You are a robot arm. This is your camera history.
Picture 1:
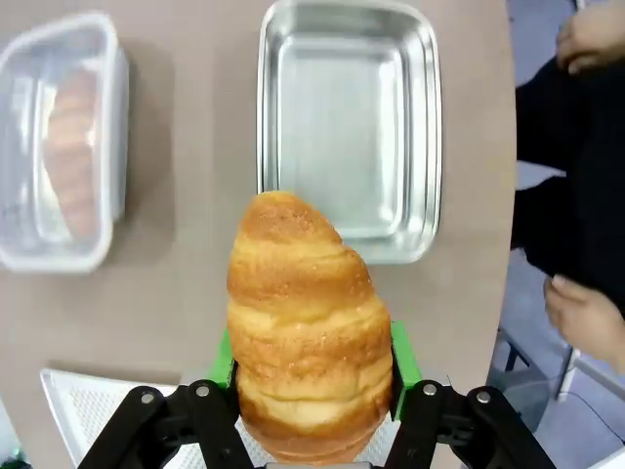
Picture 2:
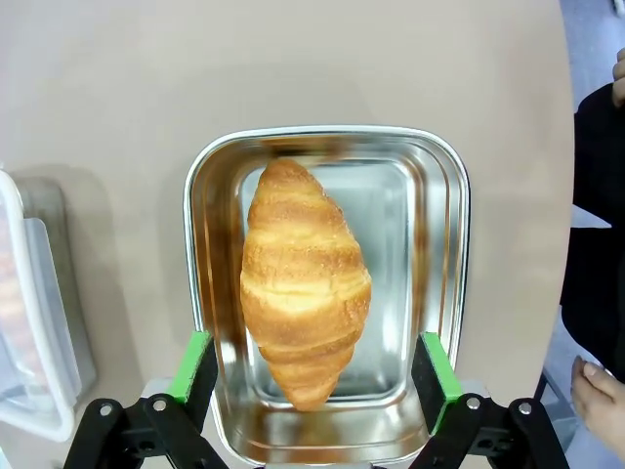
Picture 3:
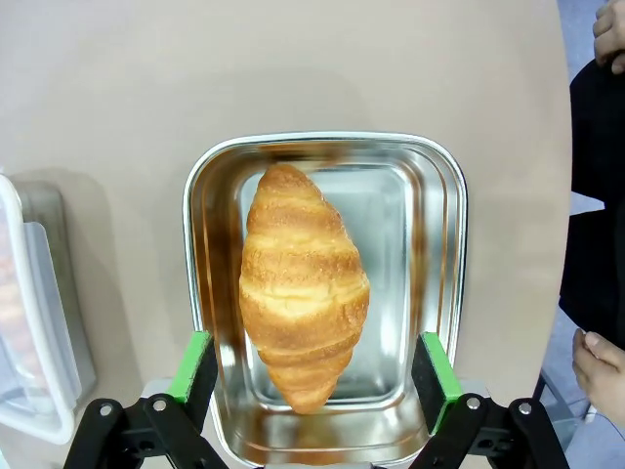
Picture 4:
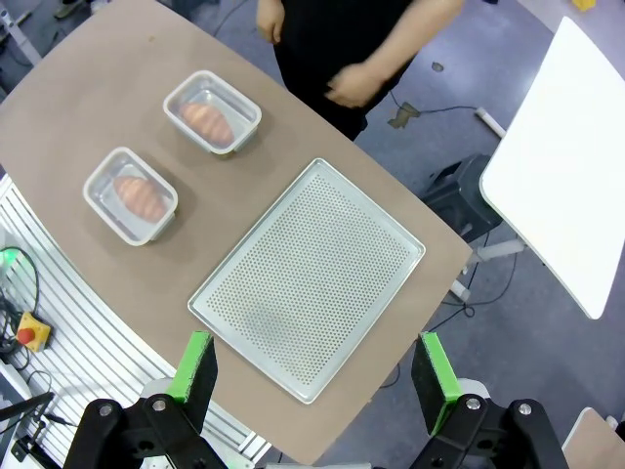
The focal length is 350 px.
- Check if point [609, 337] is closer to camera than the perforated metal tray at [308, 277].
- No
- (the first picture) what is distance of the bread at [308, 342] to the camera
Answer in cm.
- Roughly 9.6 cm.
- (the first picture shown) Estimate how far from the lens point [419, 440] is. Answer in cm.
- Close to 7.6 cm.
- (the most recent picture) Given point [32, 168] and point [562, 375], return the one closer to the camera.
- It looks like point [32, 168] is nearer.
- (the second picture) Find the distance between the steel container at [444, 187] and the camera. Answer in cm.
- 16.2 cm or so.
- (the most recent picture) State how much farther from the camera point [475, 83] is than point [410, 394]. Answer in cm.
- Just about 35.6 cm.
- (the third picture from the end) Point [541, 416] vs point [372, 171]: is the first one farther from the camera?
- No
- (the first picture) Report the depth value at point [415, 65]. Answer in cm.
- Somewhere near 25.0 cm.
